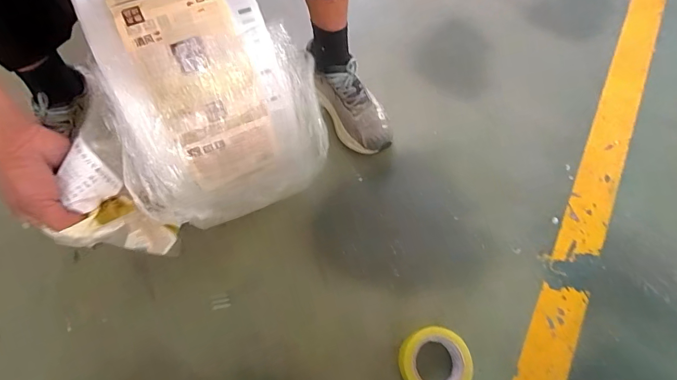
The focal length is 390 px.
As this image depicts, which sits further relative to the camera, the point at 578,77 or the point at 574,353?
the point at 578,77

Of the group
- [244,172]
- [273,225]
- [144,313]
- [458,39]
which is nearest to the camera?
[244,172]

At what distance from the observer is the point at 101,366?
63.8 centimetres

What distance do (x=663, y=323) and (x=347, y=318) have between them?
22.48 inches

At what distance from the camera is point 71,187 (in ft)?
1.416

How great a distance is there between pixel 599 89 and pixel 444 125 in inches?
14.25

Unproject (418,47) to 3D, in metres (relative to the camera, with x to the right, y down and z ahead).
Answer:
(0.212, -0.378, 1.046)

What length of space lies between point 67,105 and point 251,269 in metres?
0.437

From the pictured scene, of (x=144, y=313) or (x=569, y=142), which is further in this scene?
(x=569, y=142)

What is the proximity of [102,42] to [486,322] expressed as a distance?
0.704m

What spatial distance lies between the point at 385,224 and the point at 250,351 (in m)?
0.334

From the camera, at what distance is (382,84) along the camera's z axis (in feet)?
3.403

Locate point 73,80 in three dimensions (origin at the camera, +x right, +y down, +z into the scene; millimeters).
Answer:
(-480, -198, 717)

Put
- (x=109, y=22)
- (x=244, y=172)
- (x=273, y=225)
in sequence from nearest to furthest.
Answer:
(x=109, y=22) → (x=244, y=172) → (x=273, y=225)

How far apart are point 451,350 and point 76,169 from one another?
23.61 inches

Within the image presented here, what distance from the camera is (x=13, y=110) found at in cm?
38.7

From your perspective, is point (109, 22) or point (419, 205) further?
point (419, 205)

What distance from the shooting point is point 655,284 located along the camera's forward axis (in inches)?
28.67

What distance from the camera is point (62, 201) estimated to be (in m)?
0.428

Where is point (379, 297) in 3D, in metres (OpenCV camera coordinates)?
(0.075, 0.193, 0.707)

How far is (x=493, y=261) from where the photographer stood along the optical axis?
2.433 ft

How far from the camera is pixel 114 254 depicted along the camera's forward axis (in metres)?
0.699

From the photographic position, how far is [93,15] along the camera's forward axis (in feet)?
1.393
